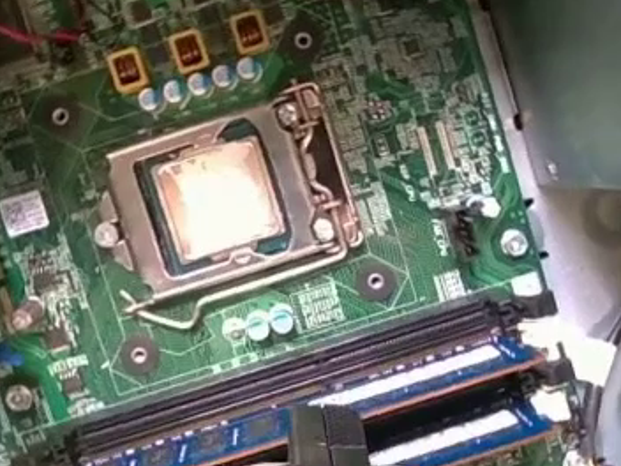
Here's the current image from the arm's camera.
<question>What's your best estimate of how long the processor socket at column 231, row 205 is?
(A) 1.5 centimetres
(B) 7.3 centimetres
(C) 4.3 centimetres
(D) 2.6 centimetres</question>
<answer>(B) 7.3 centimetres</answer>
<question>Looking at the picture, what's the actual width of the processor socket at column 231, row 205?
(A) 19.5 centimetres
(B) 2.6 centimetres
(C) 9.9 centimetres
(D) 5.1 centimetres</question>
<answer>(D) 5.1 centimetres</answer>
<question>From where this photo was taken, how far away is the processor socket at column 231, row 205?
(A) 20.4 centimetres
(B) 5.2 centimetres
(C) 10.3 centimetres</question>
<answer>(A) 20.4 centimetres</answer>
